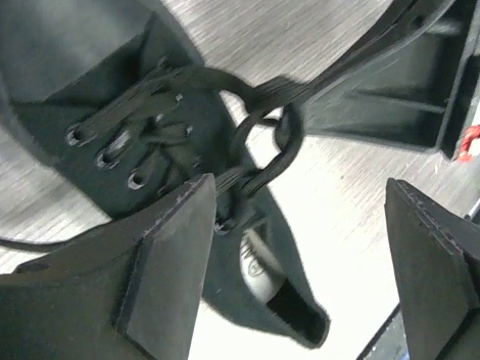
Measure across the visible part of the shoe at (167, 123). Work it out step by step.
True span: about 8.4 cm
Opposite edges: (98, 206), (213, 70)
Span in the image = sqrt((213 - 98)^2 + (206 - 70)^2) = 178 px
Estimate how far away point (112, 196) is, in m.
0.194
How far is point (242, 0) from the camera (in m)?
0.266
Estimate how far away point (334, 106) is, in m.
0.218
